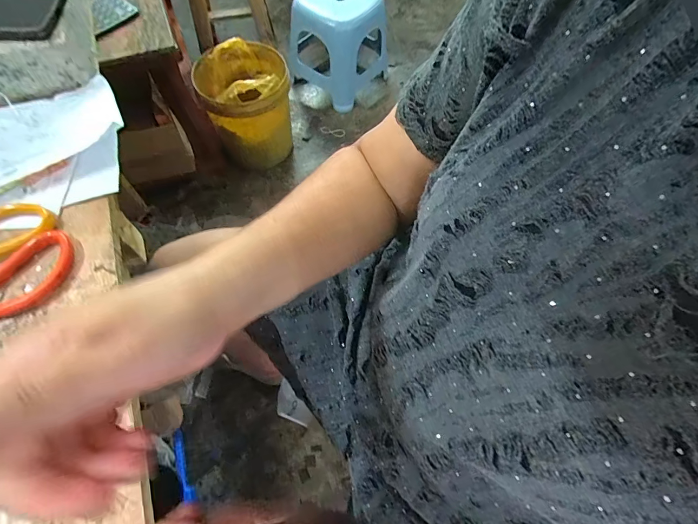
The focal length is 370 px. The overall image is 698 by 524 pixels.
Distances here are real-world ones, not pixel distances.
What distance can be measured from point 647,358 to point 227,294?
0.20 m

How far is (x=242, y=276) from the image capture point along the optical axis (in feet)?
0.68

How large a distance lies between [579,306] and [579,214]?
0.144ft

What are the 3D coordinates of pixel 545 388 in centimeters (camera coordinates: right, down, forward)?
(10.0, 6.4, 18.8)

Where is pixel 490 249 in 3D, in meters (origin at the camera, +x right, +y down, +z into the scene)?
(0.075, -0.007, 0.197)

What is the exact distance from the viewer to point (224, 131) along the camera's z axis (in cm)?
111.3

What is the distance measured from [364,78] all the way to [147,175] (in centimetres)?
85.0

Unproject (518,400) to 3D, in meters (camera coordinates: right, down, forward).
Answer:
(0.093, 0.076, 0.202)

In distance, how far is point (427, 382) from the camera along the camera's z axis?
0.870 feet

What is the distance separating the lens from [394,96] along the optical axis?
57.76 inches

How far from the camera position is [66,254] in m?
0.32

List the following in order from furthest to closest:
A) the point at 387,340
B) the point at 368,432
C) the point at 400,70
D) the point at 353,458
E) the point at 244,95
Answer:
the point at 400,70, the point at 244,95, the point at 353,458, the point at 368,432, the point at 387,340

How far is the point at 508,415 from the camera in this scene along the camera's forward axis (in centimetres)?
20.7

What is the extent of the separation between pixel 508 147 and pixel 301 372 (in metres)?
0.37

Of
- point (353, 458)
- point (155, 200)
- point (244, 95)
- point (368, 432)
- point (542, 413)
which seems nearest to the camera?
point (542, 413)

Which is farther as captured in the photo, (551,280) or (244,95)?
(244,95)

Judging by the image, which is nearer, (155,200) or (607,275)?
(607,275)

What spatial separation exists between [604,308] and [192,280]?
0.20 meters

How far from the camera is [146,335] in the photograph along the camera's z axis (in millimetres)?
157

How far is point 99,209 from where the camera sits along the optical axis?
35.0 cm

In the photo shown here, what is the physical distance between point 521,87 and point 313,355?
1.189 feet

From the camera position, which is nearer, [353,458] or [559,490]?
[559,490]

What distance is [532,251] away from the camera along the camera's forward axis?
0.608 ft
